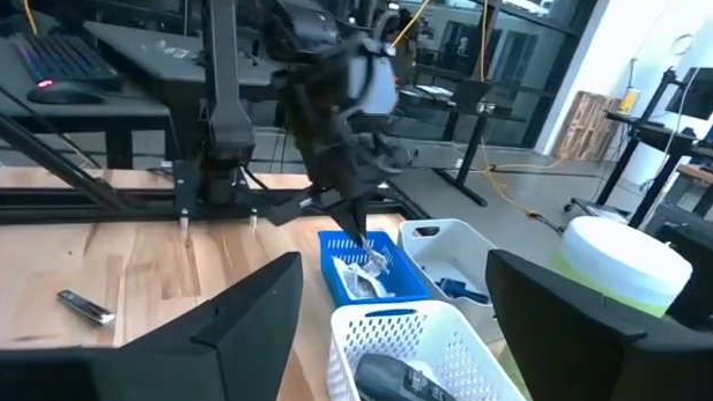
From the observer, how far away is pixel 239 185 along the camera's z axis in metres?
0.675

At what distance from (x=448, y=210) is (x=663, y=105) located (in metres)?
1.882

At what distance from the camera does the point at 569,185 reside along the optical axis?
4.357m

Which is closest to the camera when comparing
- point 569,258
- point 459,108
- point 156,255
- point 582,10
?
point 569,258

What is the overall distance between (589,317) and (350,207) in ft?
1.232

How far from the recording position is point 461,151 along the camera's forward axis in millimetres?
4275

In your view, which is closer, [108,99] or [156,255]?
[156,255]

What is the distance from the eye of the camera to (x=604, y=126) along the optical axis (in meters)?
5.073

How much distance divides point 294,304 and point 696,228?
10.658 feet

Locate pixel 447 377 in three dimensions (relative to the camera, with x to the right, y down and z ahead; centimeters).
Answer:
(10.0, 19.4, 40.7)

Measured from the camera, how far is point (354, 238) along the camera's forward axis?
1.512ft

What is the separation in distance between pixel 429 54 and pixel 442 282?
12.156ft

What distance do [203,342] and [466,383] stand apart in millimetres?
389

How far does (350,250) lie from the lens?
57.5 cm

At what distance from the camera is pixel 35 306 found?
1.311ft

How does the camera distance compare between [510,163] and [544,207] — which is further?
[510,163]

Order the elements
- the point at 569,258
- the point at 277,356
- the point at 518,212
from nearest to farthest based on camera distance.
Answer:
the point at 277,356 < the point at 569,258 < the point at 518,212

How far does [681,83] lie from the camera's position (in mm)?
2710

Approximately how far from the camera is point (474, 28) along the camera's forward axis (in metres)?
3.883

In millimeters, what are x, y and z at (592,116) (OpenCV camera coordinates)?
(3210, -1149, 4980)

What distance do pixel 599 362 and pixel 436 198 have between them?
123.20 inches

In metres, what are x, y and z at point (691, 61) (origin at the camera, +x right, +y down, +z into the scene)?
(3.630, -1.503, 3.926)
